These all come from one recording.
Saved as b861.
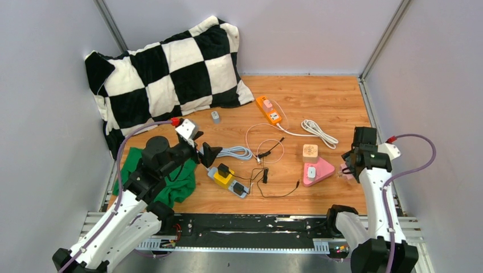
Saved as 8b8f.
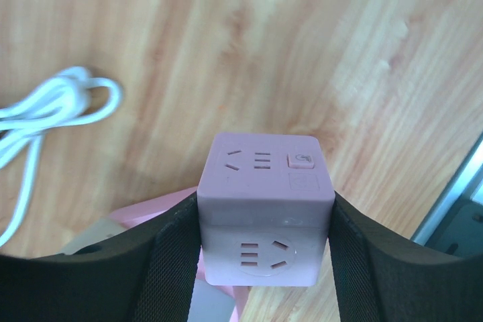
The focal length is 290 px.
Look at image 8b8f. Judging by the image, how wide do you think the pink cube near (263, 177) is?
2.2 in wide.

